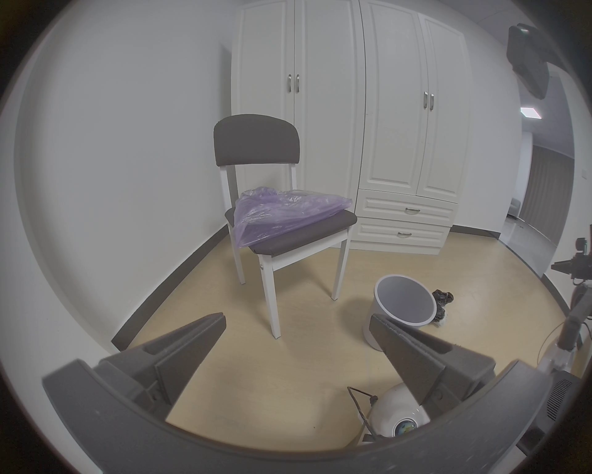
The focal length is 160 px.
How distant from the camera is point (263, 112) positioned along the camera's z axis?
77.8cm

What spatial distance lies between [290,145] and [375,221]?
720mm

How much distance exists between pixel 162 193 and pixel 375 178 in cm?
119.2

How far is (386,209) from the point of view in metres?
0.940

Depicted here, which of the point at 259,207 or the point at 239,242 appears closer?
the point at 239,242

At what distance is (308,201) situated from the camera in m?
0.475

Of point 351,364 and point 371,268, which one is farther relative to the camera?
point 371,268

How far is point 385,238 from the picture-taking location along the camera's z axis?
1.045 metres

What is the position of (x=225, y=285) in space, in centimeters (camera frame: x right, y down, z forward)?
(-38.2, 26.2, 81.4)

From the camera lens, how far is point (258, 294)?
0.774 m

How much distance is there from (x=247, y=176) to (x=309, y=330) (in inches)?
37.50

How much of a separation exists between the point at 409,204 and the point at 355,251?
0.497 metres

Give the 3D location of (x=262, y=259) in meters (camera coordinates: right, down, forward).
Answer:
(-0.080, 0.054, 0.380)

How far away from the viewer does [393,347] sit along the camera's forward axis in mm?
64

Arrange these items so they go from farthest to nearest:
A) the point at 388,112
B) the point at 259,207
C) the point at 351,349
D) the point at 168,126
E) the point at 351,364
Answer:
the point at 388,112 → the point at 168,126 → the point at 351,349 → the point at 351,364 → the point at 259,207

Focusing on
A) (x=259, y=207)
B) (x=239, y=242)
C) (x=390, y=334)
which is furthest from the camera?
(x=259, y=207)

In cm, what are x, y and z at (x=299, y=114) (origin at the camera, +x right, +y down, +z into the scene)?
(2.4, -69.4, 76.0)

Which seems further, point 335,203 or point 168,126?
point 168,126

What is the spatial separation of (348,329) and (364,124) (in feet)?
3.401

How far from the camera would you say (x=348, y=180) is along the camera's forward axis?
2.969ft

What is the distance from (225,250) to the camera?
1119mm

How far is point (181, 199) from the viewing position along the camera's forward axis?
79.2 cm

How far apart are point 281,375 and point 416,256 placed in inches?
46.74
